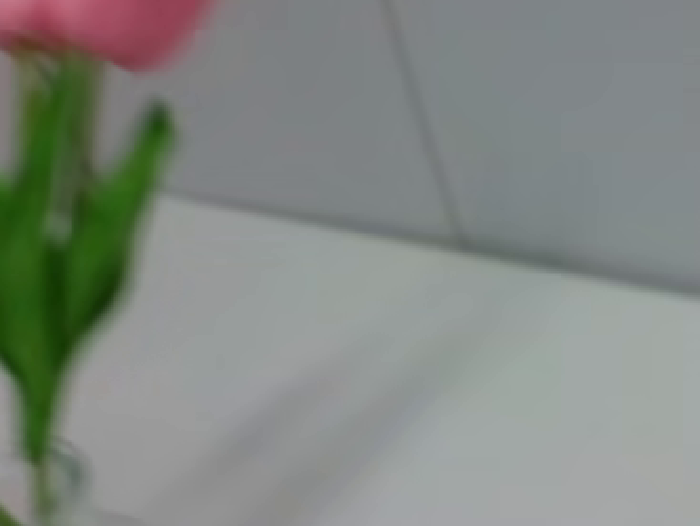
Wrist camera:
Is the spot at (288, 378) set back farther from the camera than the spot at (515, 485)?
yep
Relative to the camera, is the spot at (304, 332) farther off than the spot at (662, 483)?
yep
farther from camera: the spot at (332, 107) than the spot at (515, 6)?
yep
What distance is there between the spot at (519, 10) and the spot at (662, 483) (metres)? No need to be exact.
about 0.22 meters
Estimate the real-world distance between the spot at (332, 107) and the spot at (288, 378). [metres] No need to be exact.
about 0.19 meters
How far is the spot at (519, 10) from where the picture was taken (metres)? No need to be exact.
about 0.55 meters
